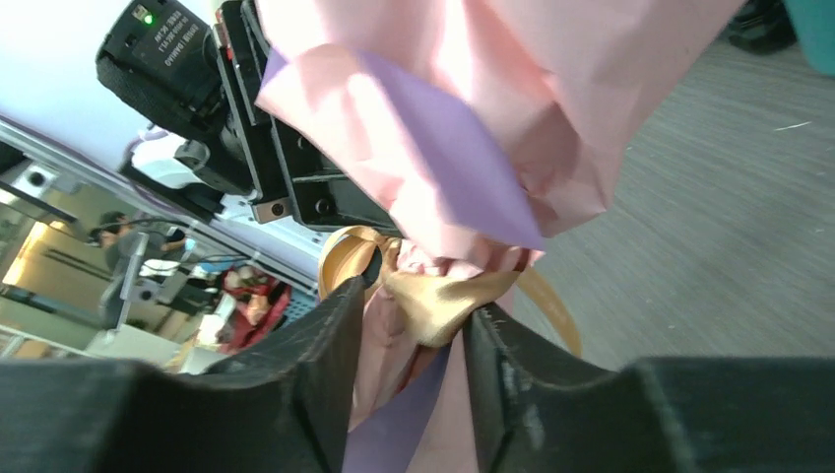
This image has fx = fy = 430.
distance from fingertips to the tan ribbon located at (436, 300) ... 2.6 centimetres
